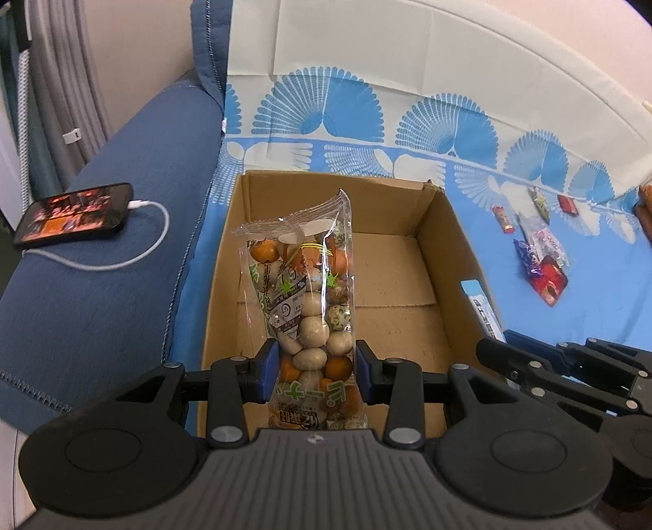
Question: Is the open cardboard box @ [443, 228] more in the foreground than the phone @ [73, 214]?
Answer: No

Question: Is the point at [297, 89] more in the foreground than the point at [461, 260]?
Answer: No

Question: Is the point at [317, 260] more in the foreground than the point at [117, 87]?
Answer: Yes

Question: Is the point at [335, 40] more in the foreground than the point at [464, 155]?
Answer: Yes

